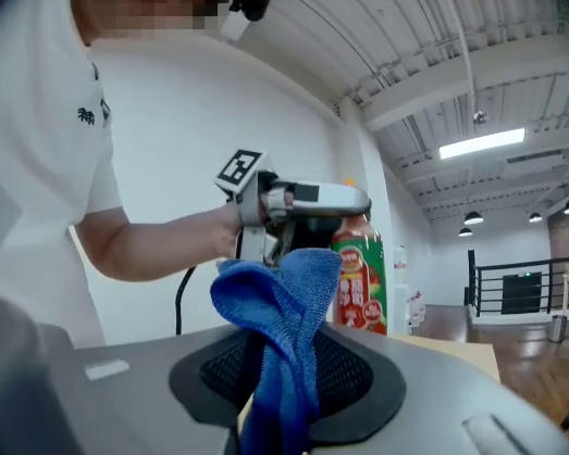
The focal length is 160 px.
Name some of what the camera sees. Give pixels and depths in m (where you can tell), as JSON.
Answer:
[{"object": "cloth", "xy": [282, 345]}, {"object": "bottle", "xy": [359, 275], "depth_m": 0.126}]

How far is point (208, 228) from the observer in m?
0.19

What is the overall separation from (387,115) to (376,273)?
204.4 cm

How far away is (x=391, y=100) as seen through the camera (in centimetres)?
131.9

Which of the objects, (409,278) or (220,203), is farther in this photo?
(409,278)

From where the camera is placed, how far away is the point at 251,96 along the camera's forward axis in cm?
103.3

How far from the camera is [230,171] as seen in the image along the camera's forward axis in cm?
19.8

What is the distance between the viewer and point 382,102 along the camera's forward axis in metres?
1.41

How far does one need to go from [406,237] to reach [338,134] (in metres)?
2.38

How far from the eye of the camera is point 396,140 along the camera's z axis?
2.13 meters

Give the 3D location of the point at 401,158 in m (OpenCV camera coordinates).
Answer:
(2.124, -1.308, 2.508)

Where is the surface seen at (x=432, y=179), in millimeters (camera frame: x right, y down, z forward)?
(3467, -1197, 3018)

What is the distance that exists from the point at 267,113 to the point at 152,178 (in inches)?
35.44

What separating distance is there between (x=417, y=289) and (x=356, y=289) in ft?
13.69

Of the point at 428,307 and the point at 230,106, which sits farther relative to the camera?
the point at 428,307

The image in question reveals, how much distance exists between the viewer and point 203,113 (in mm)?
809

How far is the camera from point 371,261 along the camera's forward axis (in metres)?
0.13

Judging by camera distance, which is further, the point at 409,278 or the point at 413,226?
the point at 413,226
